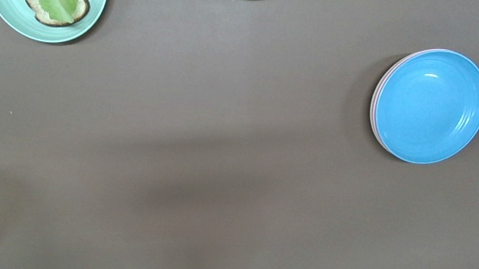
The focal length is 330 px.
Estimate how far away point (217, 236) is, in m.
0.676
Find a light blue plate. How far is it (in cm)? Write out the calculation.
Position in the image: (426, 119)
Edge pixels: (426, 51), (426, 162)
Size in pixels = 162 - 51 = 111 px
Actual size: about 20.3 cm
Distance from the camera = focal length * actual size / size in pixels = 330 * 20.3 / 111 = 60.4 cm
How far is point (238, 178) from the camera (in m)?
0.642
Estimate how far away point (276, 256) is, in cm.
68.9
